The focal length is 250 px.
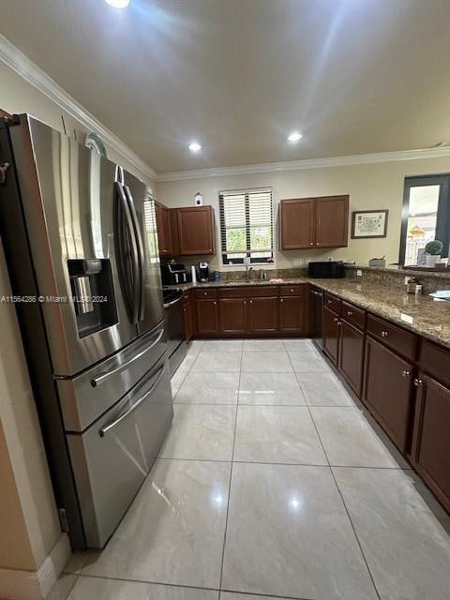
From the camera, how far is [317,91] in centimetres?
224

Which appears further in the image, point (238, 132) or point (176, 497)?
point (238, 132)

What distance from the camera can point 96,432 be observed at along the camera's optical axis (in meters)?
1.09

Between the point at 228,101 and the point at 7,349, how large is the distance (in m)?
2.63

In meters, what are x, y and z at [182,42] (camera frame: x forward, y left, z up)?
(1.68, 0.29, 1.75)

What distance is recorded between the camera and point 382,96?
235 centimetres

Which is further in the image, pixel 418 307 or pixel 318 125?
pixel 318 125

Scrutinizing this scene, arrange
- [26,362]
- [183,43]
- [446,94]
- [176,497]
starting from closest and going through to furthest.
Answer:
1. [26,362]
2. [176,497]
3. [183,43]
4. [446,94]

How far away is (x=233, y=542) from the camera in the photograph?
1.17 metres

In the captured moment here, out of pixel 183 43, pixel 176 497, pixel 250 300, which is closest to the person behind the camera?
pixel 176 497

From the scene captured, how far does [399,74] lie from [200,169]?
2.85m

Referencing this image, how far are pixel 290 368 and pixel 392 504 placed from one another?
5.23ft

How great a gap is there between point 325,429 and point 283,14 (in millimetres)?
2782

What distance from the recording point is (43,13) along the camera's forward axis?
1439 millimetres

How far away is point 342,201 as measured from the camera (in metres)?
3.76

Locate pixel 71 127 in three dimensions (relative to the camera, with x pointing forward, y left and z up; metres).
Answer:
(2.29, 1.42, 1.60)

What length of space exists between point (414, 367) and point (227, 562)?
133 cm

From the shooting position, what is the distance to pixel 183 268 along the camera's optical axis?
168 inches

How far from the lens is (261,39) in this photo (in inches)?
66.0

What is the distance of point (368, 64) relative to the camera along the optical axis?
192 cm

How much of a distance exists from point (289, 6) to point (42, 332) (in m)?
2.21

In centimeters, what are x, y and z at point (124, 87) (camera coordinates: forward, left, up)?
(208, 85, 179)

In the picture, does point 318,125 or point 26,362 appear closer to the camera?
point 26,362
